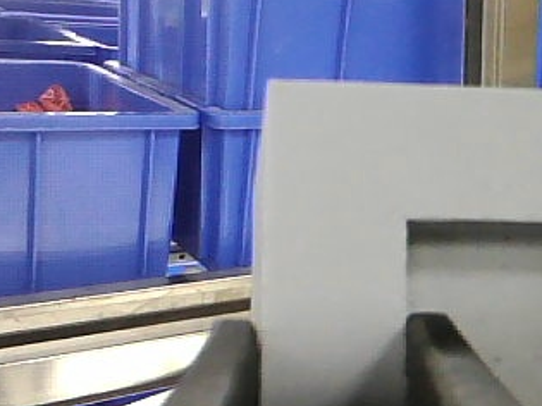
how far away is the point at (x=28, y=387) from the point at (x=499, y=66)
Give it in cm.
About 51.7 cm.

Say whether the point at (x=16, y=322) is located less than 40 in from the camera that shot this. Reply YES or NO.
YES

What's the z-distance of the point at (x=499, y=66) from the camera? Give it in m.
Close to 0.824 m.

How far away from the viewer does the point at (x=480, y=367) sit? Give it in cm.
9.8 cm, roughly.

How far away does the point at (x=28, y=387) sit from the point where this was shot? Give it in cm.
The point at (x=28, y=387) sits about 70.0 cm away.

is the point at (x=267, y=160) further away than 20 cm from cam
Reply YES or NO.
NO

